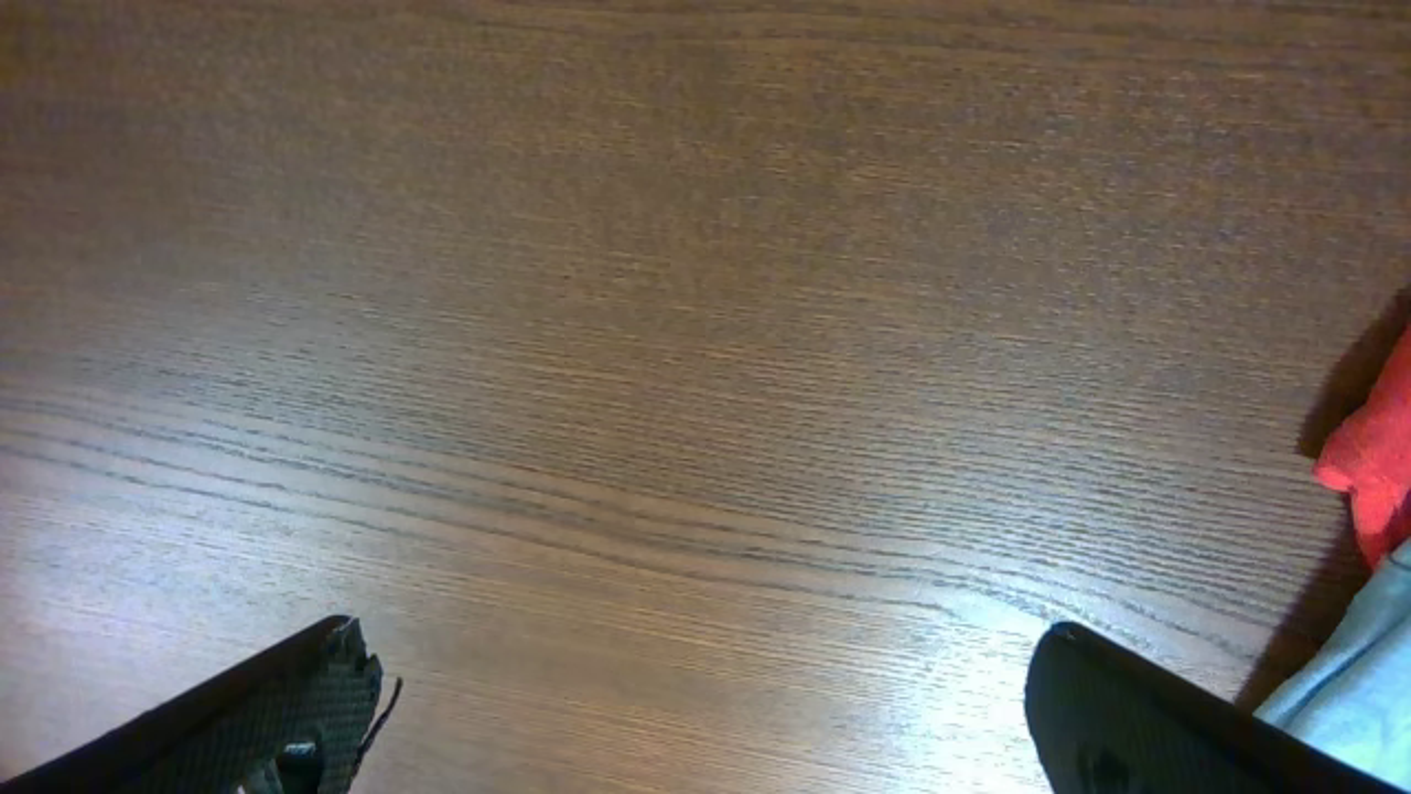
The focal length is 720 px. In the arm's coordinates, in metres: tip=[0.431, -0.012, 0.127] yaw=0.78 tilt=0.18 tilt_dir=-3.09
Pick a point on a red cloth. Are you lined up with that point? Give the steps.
Red cloth: at (1363, 462)
Where the gripper would land: (760, 377)
Gap right in the image ~ 0.164 m
Gap up in the image ~ -0.013 m
Image right, in the arm's axes = (cos(yaw), sin(yaw)) = (cos(0.78), sin(0.78)) = (0.711, 0.703)
Image up, in the arm's axes = (-sin(yaw), cos(yaw)) = (-0.703, 0.711)
Move = gap right * image right + gap up * image up = 0.164 * (0.711, 0.703) + (-0.013) * (-0.703, 0.711) = (0.126, 0.106) m
Goal = tip + move = (0.431, -0.012) + (0.126, 0.106) = (0.557, 0.094) m
Length of the move = sqrt(0.126**2 + 0.106**2) = 0.165 m
Lined up (within 0.02 m)? 0.165 >= 0.02, so no
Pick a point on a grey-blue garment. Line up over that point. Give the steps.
Grey-blue garment: at (1339, 704)
Where the gripper would land: (760, 377)
Gap right in the image ~ 0.174 m
Gap up in the image ~ -0.090 m
Image right, in the arm's axes = (cos(yaw), sin(yaw)) = (cos(0.78), sin(0.78)) = (0.711, 0.703)
Image up, in the arm's axes = (-sin(yaw), cos(yaw)) = (-0.703, 0.711)
Move = gap right * image right + gap up * image up = 0.174 * (0.711, 0.703) + (-0.090) * (-0.703, 0.711) = (0.187, 0.058) m
Goal = tip + move = (0.431, -0.012) + (0.187, 0.058) = (0.618, 0.046) m
Length of the move = sqrt(0.187**2 + 0.058**2) = 0.196 m
Lined up to begin with (within 0.02 m)? 0.196 >= 0.02, so no
